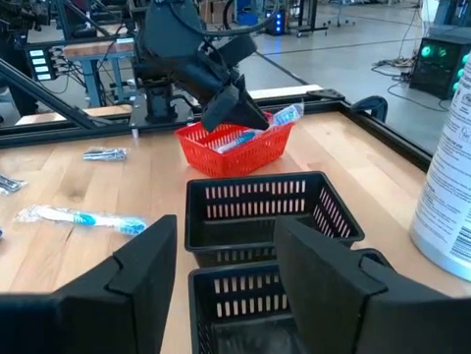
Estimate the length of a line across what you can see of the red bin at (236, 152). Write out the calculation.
Actual size ≈ 15.9 cm
Edges: (181, 148), (283, 150)
Size in pixels = √((283 − 181)² + (150 − 148)²) = 102 px
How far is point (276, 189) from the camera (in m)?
0.367
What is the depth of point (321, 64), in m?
3.975
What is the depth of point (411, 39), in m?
4.439
